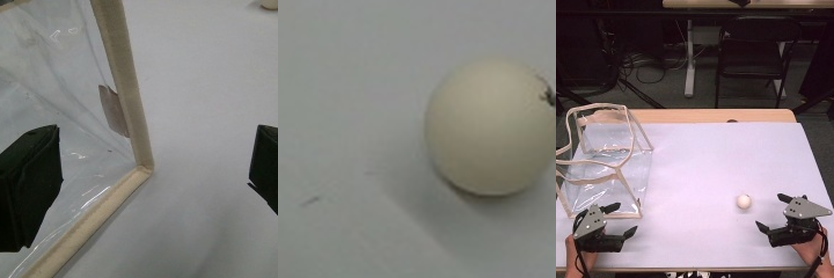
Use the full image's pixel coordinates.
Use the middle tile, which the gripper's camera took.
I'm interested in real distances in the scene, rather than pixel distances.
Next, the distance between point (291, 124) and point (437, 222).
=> Approximately 5.7 centimeters
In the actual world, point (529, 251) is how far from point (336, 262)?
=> Approximately 5.3 centimeters
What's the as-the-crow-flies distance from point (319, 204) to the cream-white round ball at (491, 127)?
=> Approximately 5.5 centimeters
